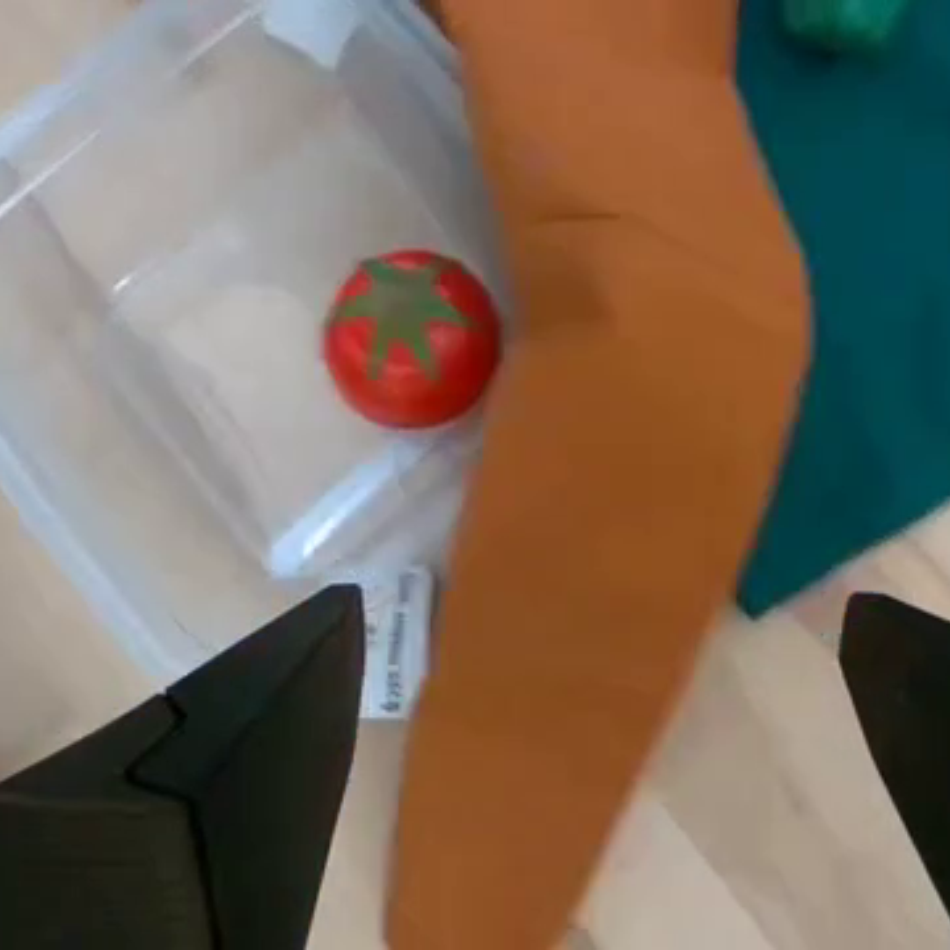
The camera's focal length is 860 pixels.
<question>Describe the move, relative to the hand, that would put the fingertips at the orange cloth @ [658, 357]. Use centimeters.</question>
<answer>2.4 cm to the right, then 1.1 cm up, then 11.1 cm forward</answer>
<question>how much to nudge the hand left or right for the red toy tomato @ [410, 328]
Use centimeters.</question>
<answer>4.1 cm to the left</answer>
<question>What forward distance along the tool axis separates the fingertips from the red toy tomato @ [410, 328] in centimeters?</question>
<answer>15.1 cm</answer>
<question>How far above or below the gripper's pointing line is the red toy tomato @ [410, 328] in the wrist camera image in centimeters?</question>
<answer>1.1 cm up</answer>
